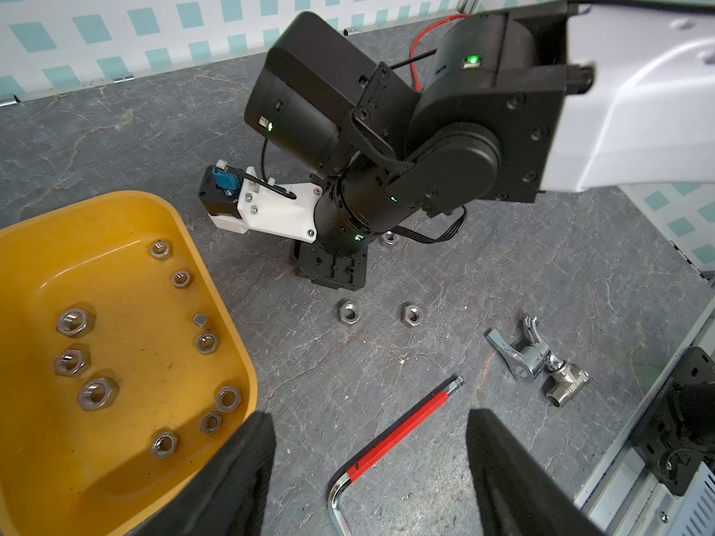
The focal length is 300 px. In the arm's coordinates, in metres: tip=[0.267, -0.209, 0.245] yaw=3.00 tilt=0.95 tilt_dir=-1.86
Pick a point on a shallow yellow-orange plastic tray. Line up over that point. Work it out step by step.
Shallow yellow-orange plastic tray: at (77, 477)
Spot straight below the gripper: (318, 422)
Offset right in the image: about -0.195 m
Offset up in the image: about -0.037 m
Image right, in the arm's axes = (cos(yaw), sin(yaw)) = (cos(3.00), sin(3.00)) = (-0.990, 0.141)
Image up, in the arm's axes = (-sin(yaw), cos(yaw)) = (-0.141, -0.990)
Move = offset right * image right + offset up * image up = -0.195 * (-0.990, 0.141) + (-0.037) * (-0.141, -0.990) = (0.198, 0.009) m
Target = tip + move = (0.267, -0.209) + (0.198, 0.009) = (0.465, -0.200) m
Length of the move = sqrt(0.198^2 + 0.009^2) = 0.198 m
Lined up before the move (within 0.02 m)? 0.198 >= 0.02, so no
